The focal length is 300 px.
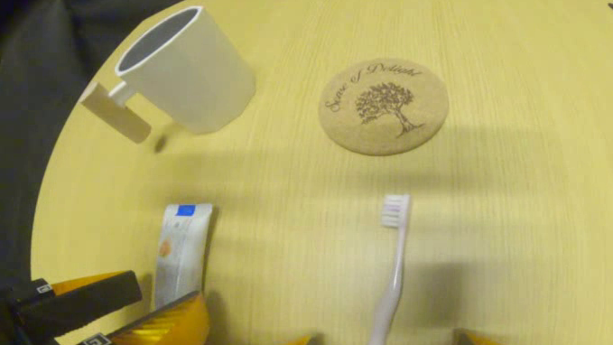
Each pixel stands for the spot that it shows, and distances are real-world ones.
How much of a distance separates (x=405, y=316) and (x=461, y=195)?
3.57 inches

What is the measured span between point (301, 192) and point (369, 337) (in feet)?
0.37

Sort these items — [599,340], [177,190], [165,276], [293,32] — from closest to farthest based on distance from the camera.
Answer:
[599,340] < [165,276] < [177,190] < [293,32]

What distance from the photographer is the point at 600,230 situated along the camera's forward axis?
10.9 centimetres

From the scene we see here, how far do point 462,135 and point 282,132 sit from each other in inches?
5.27

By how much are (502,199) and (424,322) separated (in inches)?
3.89

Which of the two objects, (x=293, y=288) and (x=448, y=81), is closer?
(x=293, y=288)

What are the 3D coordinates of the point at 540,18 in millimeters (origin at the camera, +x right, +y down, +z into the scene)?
(235, -218, 205)

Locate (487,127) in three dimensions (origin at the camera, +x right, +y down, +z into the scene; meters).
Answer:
(0.122, -0.040, 0.170)

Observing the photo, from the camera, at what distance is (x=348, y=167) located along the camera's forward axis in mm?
193

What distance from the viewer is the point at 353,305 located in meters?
0.15

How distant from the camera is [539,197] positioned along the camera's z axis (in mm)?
137

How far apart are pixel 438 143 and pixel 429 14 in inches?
7.31

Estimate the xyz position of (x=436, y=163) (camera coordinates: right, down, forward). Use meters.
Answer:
(0.082, -0.008, 0.173)

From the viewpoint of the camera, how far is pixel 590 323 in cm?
8.7

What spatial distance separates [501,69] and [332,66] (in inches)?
5.68

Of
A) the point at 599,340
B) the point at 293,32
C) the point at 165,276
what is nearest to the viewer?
the point at 599,340

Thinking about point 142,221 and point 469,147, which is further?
point 142,221

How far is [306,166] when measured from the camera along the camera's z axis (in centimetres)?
20.5

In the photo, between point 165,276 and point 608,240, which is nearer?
point 608,240

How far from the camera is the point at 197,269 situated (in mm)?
187

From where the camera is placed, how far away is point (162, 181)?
25.8cm

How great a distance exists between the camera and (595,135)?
13.5cm
